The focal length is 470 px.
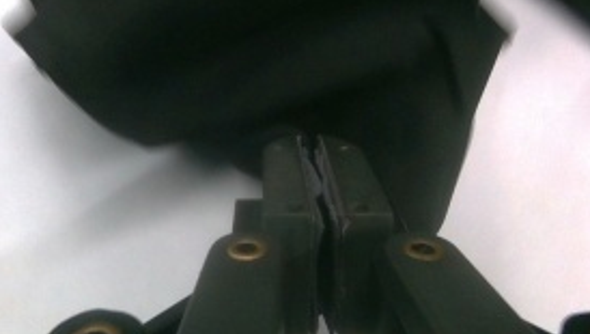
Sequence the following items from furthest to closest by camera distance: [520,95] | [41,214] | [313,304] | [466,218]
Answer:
[520,95]
[466,218]
[41,214]
[313,304]

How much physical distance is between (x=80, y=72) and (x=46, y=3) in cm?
1.6

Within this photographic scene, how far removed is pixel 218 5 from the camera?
101 millimetres

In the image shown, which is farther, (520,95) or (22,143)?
(520,95)

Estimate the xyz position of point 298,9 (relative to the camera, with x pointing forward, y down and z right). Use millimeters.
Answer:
(118, -40, 1)

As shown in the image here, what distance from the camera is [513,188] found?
0.152 m

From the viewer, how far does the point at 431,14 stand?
0.154m

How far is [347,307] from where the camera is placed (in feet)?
0.263

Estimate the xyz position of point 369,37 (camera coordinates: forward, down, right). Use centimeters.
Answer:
(13.2, -3.7, 2.1)

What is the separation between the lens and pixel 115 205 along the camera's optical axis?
0.118 meters

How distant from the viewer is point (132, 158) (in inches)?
4.73

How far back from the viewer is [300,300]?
0.080 metres

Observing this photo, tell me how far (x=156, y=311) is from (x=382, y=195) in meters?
0.063

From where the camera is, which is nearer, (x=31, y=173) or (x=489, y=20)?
(x=31, y=173)

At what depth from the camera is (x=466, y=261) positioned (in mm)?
70

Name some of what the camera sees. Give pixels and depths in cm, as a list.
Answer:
- trousers [237,26]: 10.8 cm

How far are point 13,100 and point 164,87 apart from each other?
0.050m

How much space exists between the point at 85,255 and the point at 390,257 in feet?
0.254
